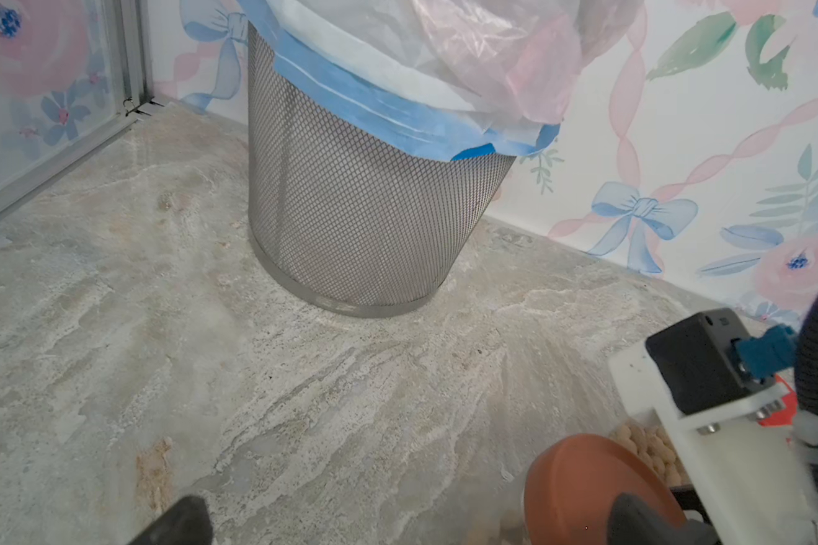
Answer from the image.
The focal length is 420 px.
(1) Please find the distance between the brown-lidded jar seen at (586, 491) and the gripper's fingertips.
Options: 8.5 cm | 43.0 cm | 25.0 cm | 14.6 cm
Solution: 14.6 cm
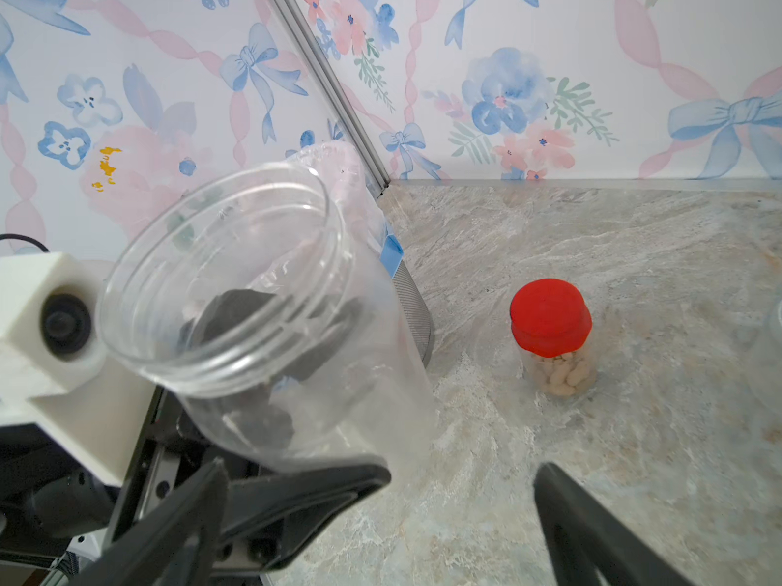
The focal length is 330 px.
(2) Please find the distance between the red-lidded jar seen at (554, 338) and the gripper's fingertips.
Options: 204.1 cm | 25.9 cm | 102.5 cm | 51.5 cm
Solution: 25.9 cm
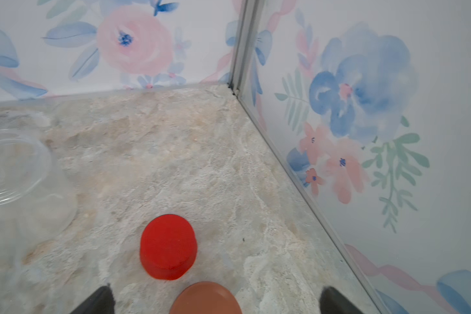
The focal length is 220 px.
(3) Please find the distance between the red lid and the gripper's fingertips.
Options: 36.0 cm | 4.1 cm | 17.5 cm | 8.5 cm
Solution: 17.5 cm
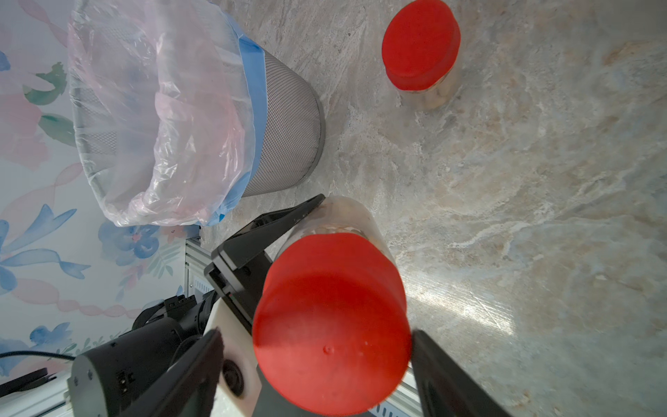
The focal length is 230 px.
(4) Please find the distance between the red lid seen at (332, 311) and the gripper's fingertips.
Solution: 2.1 cm
